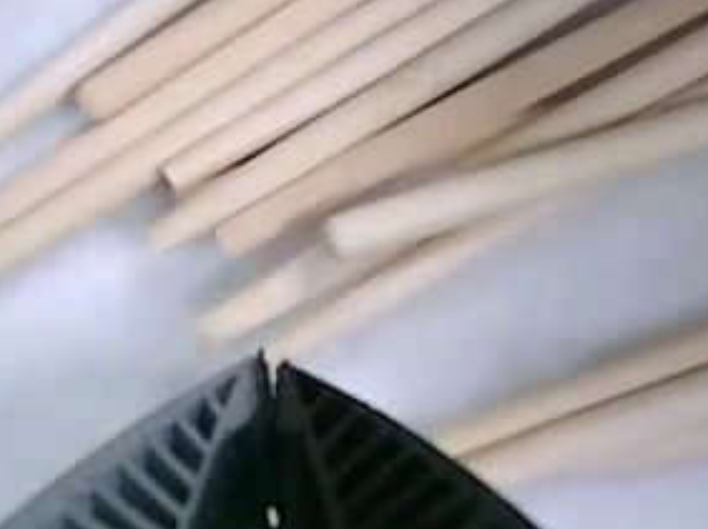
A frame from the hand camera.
point (146, 259) camera range - 14.6 centimeters
measured depth of point (701, 282) - 13.9 centimeters
point (523, 442) depth - 13.9 centimeters
lens-to-point (490, 114) distance - 13.9 centimeters
camera range to point (628, 517) - 13.8 centimeters
range point (490, 114) to point (149, 284) - 4.8 centimeters
